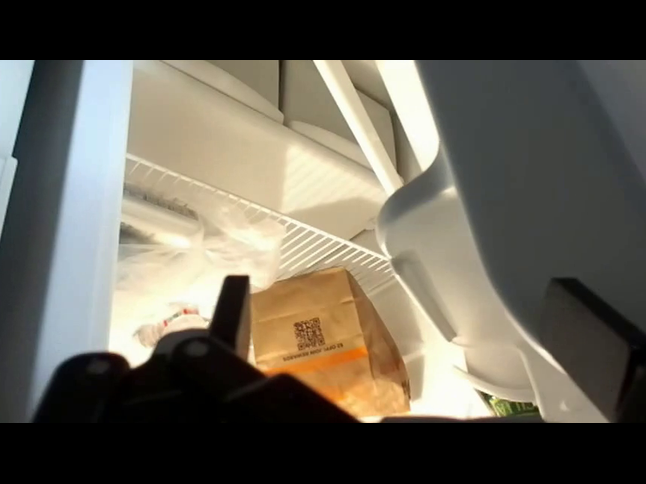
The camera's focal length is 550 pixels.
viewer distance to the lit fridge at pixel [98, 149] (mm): 321
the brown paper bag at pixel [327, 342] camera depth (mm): 862
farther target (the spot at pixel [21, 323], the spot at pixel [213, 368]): spot at pixel [21, 323]
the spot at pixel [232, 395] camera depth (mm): 94
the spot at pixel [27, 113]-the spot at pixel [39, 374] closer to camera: spot at pixel [39, 374]
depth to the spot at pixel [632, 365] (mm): 126
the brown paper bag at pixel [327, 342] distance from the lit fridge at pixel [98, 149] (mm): 598
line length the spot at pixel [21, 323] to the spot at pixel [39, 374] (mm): 38
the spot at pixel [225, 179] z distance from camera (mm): 800
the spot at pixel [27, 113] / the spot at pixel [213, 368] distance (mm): 342
